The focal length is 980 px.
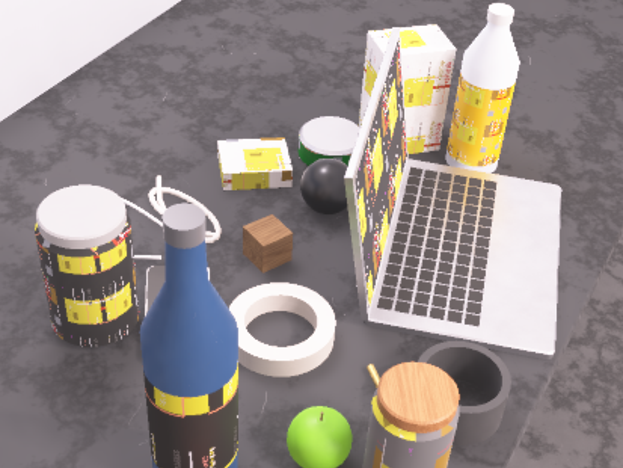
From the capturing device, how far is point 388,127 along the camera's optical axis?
43.43 inches

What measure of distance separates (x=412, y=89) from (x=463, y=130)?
3.23 inches

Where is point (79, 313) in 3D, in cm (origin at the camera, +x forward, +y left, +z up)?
(96.4, 22.6, -7.7)

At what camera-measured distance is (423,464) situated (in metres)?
0.82

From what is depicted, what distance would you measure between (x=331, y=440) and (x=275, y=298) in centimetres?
21.9

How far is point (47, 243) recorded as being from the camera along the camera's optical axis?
924 mm

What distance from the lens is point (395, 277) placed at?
3.566 ft

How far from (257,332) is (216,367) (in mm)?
275

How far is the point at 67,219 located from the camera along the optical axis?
36.45 inches

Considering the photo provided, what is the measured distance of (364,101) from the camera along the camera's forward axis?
1276mm

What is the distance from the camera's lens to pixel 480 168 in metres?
1.25

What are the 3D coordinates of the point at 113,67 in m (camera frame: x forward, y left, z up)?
(1.411, 0.279, 0.235)

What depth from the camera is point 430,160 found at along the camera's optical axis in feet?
4.21

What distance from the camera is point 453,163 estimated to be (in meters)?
1.27

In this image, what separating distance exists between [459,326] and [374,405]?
23.7 centimetres

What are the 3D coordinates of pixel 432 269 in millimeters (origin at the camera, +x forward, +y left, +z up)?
(1100, -136, -40)

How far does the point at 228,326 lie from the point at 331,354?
27.3 cm
